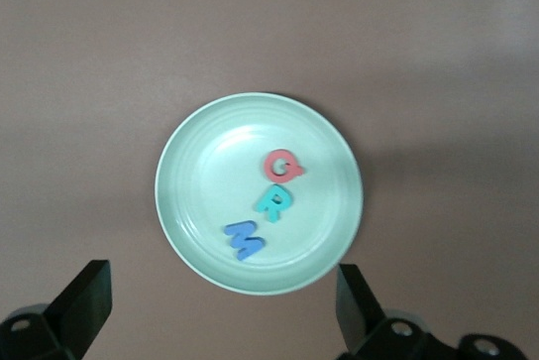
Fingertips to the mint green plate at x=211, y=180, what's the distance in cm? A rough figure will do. Estimated at 23 cm.
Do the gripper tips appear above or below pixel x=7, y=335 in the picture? In the picture, the gripper tips are above pixel x=7, y=335.
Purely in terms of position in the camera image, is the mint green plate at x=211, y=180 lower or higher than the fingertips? The mint green plate at x=211, y=180 is higher in the camera image.
